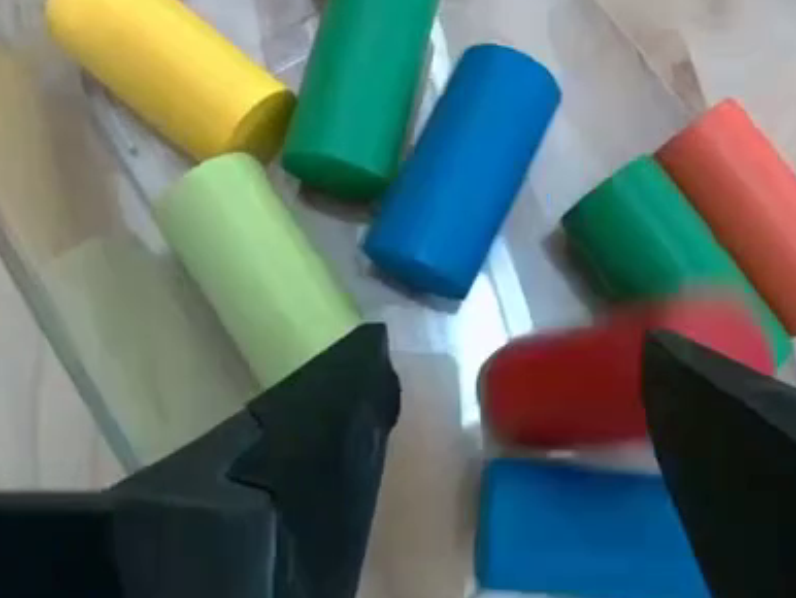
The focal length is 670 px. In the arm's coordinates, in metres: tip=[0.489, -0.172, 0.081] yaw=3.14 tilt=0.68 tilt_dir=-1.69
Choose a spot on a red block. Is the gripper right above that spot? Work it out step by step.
Red block: pixel (607, 386)
Going straight down, the gripper lands at: (476, 389)
Error right in the picture ≈ 0.022 m
Error up in the picture ≈ -0.003 m
Picture right, in the arm's axes = (cos(yaw), sin(yaw)) = (cos(3.14), sin(3.14)) = (-1.000, 0.002)
Picture up, in the arm's axes = (-sin(yaw), cos(yaw)) = (-0.002, -1.000)
Move = error right * picture right + error up * picture up = 0.022 * (-1.000, 0.002) + (-0.003) * (-0.002, -1.000) = (-0.022, 0.003) m
Target = tip + move = (0.489, -0.172) + (-0.022, 0.003) = (0.467, -0.169) m
Length of the move = sqrt((-0.022)^2 + 0.003^2) = 0.022 m
Lined up (within 0.02 m)? 0.022 >= 0.02, so no
